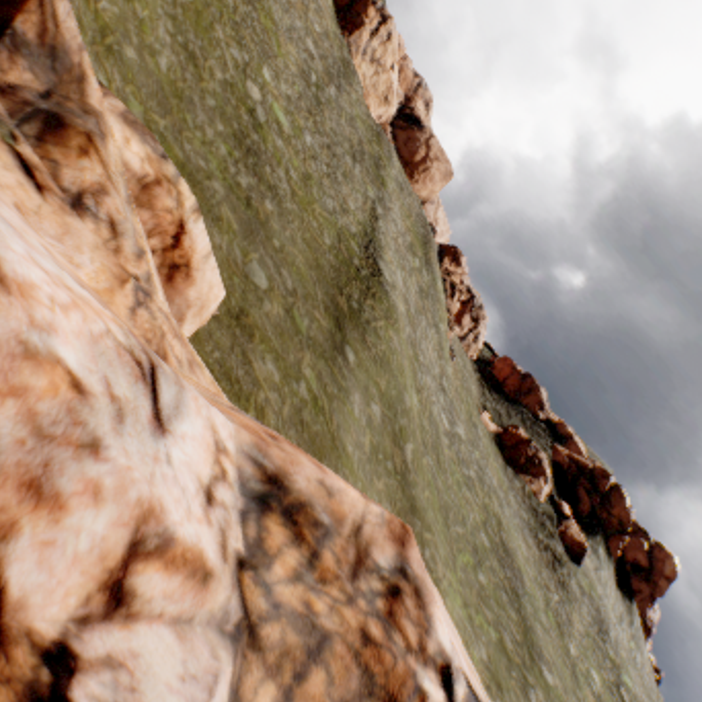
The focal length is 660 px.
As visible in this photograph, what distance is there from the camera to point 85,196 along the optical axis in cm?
1123

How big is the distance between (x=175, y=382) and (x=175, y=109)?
2107 cm

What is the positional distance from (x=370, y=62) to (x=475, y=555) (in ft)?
148

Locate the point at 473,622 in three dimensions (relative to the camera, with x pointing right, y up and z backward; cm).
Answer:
(547, -1166, -3151)

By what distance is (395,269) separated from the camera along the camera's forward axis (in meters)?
42.1

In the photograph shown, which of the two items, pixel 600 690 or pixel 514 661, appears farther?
pixel 600 690

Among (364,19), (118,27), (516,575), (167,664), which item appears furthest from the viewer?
(364,19)

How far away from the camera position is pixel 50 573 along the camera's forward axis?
429 centimetres

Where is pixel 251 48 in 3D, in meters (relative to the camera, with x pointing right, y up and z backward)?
(-5.44, 16.48, -33.57)

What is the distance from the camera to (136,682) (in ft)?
14.8

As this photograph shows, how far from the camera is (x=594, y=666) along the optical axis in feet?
164

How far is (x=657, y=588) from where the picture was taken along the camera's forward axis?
237 ft

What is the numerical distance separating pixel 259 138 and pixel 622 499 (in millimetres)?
54039

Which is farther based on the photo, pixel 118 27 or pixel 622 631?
pixel 622 631

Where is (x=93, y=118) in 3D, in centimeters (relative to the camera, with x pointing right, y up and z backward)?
(-507, 462, -1250)

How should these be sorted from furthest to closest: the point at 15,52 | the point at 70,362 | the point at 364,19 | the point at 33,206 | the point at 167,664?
the point at 364,19, the point at 15,52, the point at 33,206, the point at 167,664, the point at 70,362

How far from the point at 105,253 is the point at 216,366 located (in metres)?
8.25

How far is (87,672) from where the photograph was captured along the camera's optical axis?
4.29 meters

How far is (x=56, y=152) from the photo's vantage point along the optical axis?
11156mm

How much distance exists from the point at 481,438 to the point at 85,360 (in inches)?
2092

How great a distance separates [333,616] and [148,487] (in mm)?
2795

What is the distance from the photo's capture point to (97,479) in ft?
14.3

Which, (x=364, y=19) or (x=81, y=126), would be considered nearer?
(x=81, y=126)
